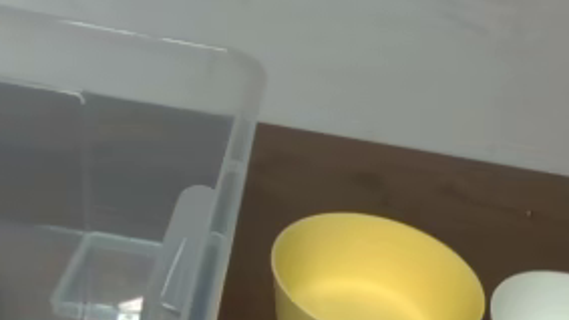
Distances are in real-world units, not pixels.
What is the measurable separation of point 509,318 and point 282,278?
5.36 inches

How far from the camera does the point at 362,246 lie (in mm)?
417

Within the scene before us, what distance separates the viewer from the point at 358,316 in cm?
38.3

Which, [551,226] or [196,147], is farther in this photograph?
[551,226]

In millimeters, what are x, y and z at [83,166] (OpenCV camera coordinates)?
(-114, 4, 371)

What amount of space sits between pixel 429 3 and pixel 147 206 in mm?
307

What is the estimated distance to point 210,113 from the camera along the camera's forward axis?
358 millimetres

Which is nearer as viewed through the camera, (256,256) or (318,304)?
(318,304)

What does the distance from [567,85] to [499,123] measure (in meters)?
0.07

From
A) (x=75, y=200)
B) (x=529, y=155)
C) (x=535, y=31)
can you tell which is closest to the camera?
(x=75, y=200)

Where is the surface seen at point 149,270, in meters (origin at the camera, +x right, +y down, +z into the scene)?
(-0.078, 0.065, 0.378)

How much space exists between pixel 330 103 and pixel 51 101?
0.29 m

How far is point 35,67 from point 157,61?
6.6 cm

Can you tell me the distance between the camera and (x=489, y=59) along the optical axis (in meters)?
0.57

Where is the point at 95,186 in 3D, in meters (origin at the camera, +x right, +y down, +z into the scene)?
(-0.109, 0.015, 0.376)

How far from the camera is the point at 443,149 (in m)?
0.61

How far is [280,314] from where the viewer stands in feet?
1.16

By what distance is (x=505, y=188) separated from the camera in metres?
0.57

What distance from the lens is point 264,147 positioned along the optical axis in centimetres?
55.7

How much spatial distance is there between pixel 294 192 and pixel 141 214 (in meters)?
0.15

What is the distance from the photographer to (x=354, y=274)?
1.362 ft

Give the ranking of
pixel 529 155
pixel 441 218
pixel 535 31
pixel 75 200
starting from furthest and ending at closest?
pixel 529 155
pixel 535 31
pixel 441 218
pixel 75 200
